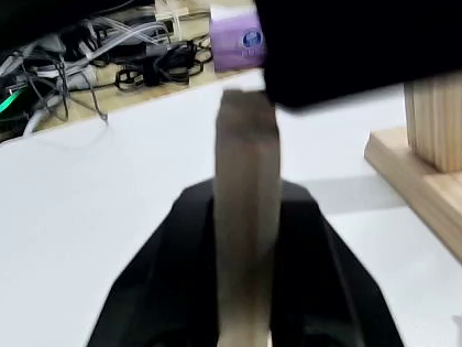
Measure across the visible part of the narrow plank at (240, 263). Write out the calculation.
Actual span: about 1.1 cm
Opposite edges: (217, 263), (272, 263)
Apparent span = 272 - 217 = 55 px
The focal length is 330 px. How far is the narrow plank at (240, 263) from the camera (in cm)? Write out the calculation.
Depth = focal length * actual span / apparent span = 330 * 1.1 / 55 = 6.6 cm
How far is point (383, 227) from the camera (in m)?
0.22
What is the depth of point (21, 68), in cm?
44.3
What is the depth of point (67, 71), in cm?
49.2
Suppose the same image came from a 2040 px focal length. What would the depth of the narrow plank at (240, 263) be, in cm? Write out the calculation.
Depth = focal length * actual span / apparent span = 2040 * 1.1 / 55 = 40.8 cm
